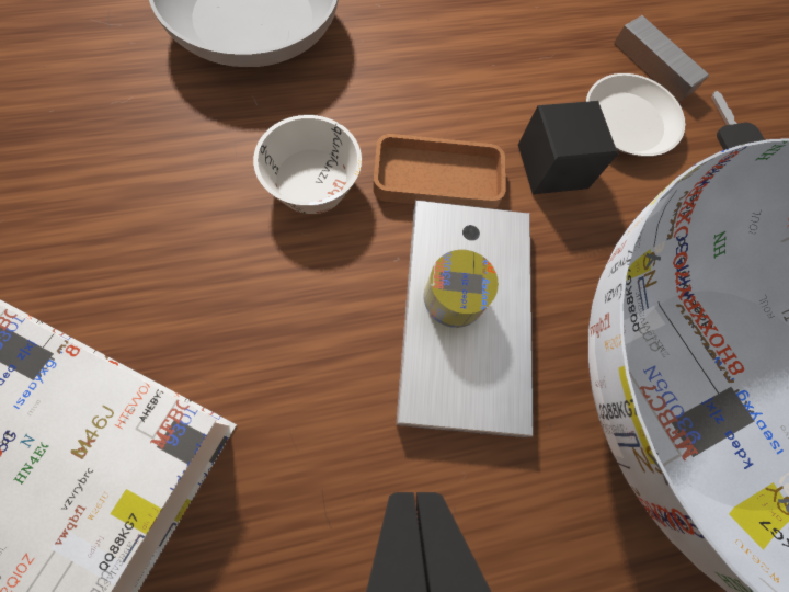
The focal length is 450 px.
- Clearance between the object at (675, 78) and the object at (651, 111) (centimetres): 0.9
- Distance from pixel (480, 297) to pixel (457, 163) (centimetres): 9.1
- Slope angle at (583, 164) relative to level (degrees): 90
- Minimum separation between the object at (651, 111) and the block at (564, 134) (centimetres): 0.9
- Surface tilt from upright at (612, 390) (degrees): 4
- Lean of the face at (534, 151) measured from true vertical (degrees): 0
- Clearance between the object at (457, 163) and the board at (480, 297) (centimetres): 0.4
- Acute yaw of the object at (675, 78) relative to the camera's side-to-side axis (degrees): 54
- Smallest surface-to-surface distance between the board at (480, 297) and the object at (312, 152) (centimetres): 3.1
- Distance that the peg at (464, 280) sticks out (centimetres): 2.1
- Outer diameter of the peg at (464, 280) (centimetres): 2.9
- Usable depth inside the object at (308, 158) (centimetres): 1.7
